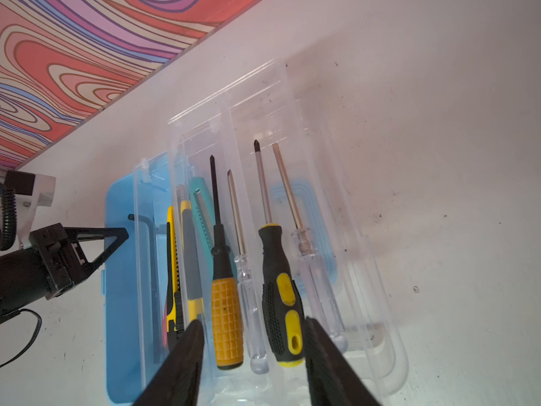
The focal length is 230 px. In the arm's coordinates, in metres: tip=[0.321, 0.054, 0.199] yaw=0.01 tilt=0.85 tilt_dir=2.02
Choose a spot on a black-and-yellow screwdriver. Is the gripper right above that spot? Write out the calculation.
Black-and-yellow screwdriver: pixel (280, 298)
Spot straight below the gripper: (282, 312)
Gap right in the picture ≈ -0.001 m
Gap up in the picture ≈ 0.007 m
Picture right, in the arm's axes = (cos(yaw), sin(yaw)) = (cos(0.01), sin(0.01)) = (1.000, 0.010)
Picture up, in the arm's axes = (-sin(yaw), cos(yaw)) = (-0.010, 1.000)
Move = gap right * picture right + gap up * picture up = -0.001 * (1.000, 0.010) + 0.007 * (-0.010, 1.000) = (-0.001, 0.007) m
Target = tip + move = (0.321, 0.054) + (-0.001, 0.007) = (0.320, 0.061) m
Distance to move = sqrt((-0.001)^2 + 0.007^2) = 0.007 m
Lined up (within 0.02 m)? 0.007 < 0.02, so yes
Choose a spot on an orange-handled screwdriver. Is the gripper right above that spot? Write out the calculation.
Orange-handled screwdriver: pixel (225, 316)
Spot straight below the gripper: (282, 312)
Gap right in the picture ≈ -0.046 m
Gap up in the picture ≈ -0.007 m
Picture right, in the arm's axes = (cos(yaw), sin(yaw)) = (cos(0.01), sin(0.01)) = (1.000, 0.010)
Picture up, in the arm's axes = (-sin(yaw), cos(yaw)) = (-0.010, 1.000)
Move = gap right * picture right + gap up * picture up = -0.046 * (1.000, 0.010) + (-0.007) * (-0.010, 1.000) = (-0.046, -0.007) m
Target = tip + move = (0.321, 0.054) + (-0.046, -0.007) = (0.275, 0.047) m
Distance to move = sqrt((-0.046)^2 + (-0.007)^2) = 0.047 m
Lined up (within 0.02 m)? 0.047 >= 0.02, so no
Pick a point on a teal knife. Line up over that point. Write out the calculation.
Teal knife: pixel (201, 210)
Spot straight below the gripper: (282, 312)
Gap right in the picture ≈ -0.103 m
Gap up in the picture ≈ 0.082 m
Picture right, in the arm's axes = (cos(yaw), sin(yaw)) = (cos(0.01), sin(0.01)) = (1.000, 0.010)
Picture up, in the arm's axes = (-sin(yaw), cos(yaw)) = (-0.010, 1.000)
Move = gap right * picture right + gap up * picture up = -0.103 * (1.000, 0.010) + 0.082 * (-0.010, 1.000) = (-0.104, 0.081) m
Target = tip + move = (0.321, 0.054) + (-0.104, 0.081) = (0.217, 0.135) m
Distance to move = sqrt((-0.104)^2 + 0.081^2) = 0.132 m
Lined up already (within 0.02 m)? 0.132 >= 0.02, so no
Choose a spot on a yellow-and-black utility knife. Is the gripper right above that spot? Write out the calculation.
Yellow-and-black utility knife: pixel (171, 298)
Spot straight below the gripper: (282, 312)
Gap right in the picture ≈ -0.136 m
Gap up in the picture ≈ -0.002 m
Picture right, in the arm's axes = (cos(yaw), sin(yaw)) = (cos(0.01), sin(0.01)) = (1.000, 0.010)
Picture up, in the arm's axes = (-sin(yaw), cos(yaw)) = (-0.010, 1.000)
Move = gap right * picture right + gap up * picture up = -0.136 * (1.000, 0.010) + (-0.002) * (-0.010, 1.000) = (-0.136, -0.003) m
Target = tip + move = (0.321, 0.054) + (-0.136, -0.003) = (0.185, 0.051) m
Distance to move = sqrt((-0.136)^2 + (-0.003)^2) = 0.136 m
Lined up (within 0.02 m)? 0.136 >= 0.02, so no
